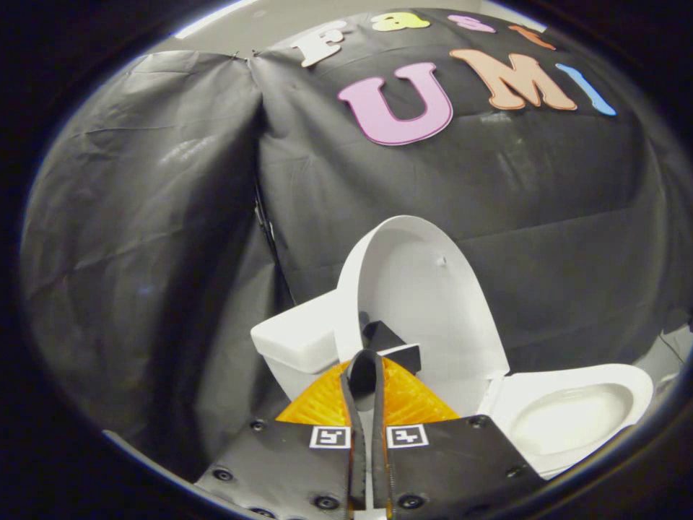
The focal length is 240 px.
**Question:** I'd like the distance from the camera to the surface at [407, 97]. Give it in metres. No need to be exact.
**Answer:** 0.48 metres.

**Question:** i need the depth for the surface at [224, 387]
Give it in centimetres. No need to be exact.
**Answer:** 40 centimetres.

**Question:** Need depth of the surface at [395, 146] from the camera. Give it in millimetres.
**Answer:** 535 millimetres.

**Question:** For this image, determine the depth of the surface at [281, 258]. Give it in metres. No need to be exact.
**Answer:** 0.71 metres.

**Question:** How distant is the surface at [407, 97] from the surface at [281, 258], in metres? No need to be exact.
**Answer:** 0.66 metres.

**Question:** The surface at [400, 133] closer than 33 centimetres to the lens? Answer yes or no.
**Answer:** No.

